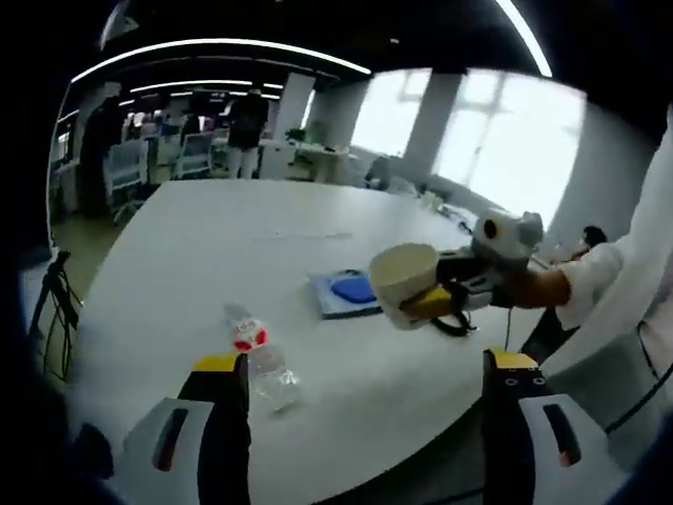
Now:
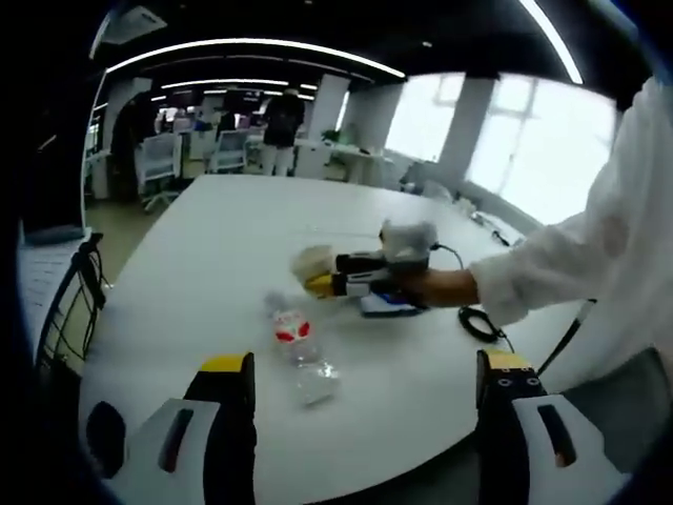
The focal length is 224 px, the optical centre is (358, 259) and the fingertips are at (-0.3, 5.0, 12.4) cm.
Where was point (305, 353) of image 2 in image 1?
[263, 361]
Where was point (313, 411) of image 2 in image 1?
[283, 418]
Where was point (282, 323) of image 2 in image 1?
[239, 332]
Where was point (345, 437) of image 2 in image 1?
[314, 442]
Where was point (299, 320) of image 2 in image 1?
[255, 328]
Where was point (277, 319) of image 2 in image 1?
[234, 328]
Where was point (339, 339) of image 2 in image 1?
[300, 344]
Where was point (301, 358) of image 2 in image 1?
[259, 366]
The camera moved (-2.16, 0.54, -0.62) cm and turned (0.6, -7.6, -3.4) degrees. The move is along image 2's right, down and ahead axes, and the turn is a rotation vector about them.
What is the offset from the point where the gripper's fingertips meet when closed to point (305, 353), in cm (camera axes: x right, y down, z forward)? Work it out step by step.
In image 1: (263, 361)
Lens distortion: too large to triangulate
Depth by eye ~ 24.7 cm
Right of the camera ~ -6.3 cm
Down from the camera ~ 11.2 cm
From the fingertips = (right, down, depth) - fingertips = (-6.3, 11.2, 24.7) - (-0.3, 5.0, 12.4) = (-6.0, 6.2, 12.3) cm
Would the fingertips close on that exact spot? no
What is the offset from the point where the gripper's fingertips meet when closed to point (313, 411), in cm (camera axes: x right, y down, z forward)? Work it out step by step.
In image 1: (283, 418)
Lens distortion: too large to triangulate
Depth by eye ~ 22.4 cm
Right of the camera ~ -5.4 cm
Down from the camera ~ 18.5 cm
From the fingertips = (right, down, depth) - fingertips = (-5.4, 18.5, 22.4) - (-0.3, 5.0, 12.4) = (-5.1, 13.5, 10.0) cm
Would the fingertips close on that exact spot? no
